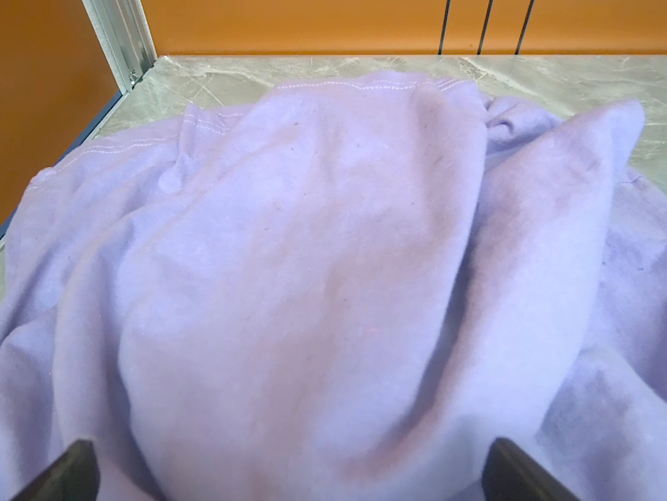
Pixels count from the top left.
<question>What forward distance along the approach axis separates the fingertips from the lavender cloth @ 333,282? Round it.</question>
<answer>3in from the fingertips.</answer>
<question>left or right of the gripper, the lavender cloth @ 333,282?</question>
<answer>Confirmed: right.</answer>
